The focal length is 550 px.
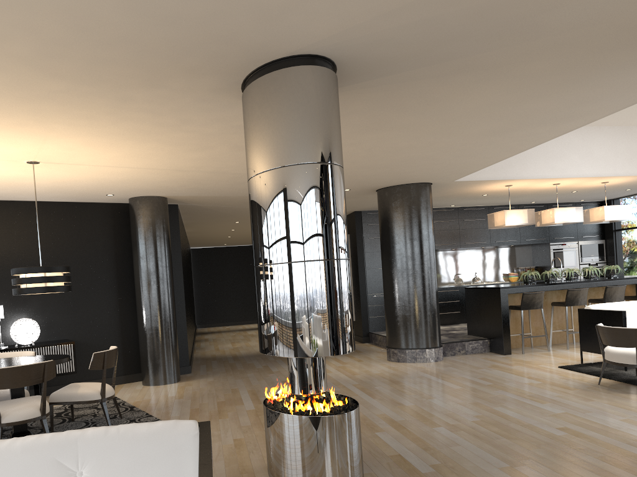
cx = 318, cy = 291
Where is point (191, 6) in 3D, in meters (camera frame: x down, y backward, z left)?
(-1.39, -2.67, 0.62)

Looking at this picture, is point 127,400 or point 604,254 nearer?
point 127,400

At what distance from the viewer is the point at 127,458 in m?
2.25

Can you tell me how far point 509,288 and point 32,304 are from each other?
7.03 meters

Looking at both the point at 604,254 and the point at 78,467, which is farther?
the point at 604,254

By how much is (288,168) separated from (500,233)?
9.54m

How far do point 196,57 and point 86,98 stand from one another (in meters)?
1.05

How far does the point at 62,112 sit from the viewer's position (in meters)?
4.07

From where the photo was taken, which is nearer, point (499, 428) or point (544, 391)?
point (499, 428)

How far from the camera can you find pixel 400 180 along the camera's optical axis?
799cm

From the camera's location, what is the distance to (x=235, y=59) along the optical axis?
3328 mm

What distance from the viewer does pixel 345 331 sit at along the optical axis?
11.2ft

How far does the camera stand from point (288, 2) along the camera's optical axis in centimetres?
270

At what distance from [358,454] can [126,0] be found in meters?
2.82

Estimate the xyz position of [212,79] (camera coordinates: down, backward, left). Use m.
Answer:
(-1.40, -3.63, 0.70)

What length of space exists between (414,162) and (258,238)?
147 inches

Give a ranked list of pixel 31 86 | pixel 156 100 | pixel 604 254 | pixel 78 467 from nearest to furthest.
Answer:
pixel 78 467
pixel 31 86
pixel 156 100
pixel 604 254

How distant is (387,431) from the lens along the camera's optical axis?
4.82 metres

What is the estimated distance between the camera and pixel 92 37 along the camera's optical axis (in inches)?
115

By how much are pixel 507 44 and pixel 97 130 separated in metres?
3.23

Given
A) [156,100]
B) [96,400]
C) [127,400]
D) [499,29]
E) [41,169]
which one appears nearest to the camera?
[499,29]

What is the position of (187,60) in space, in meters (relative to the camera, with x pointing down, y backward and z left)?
(-1.39, -3.30, 0.79)

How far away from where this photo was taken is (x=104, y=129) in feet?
15.0
